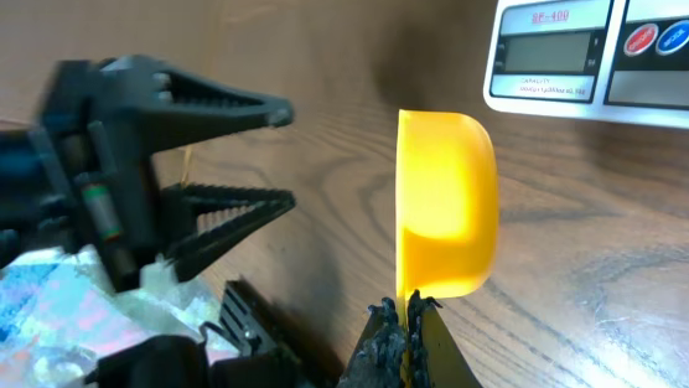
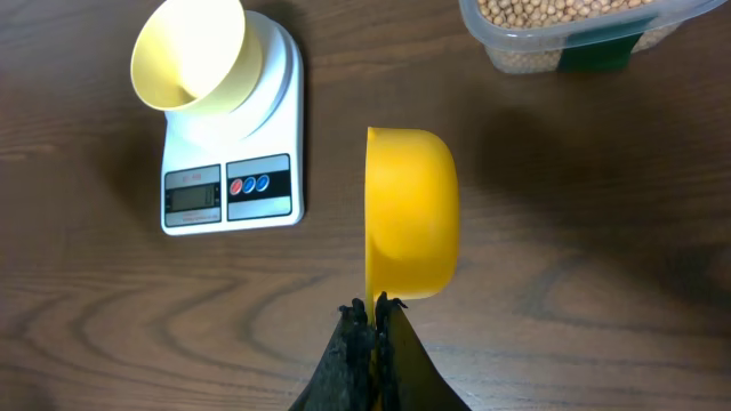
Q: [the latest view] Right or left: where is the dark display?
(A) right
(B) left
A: (B) left
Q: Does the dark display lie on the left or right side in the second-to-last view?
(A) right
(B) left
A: (A) right
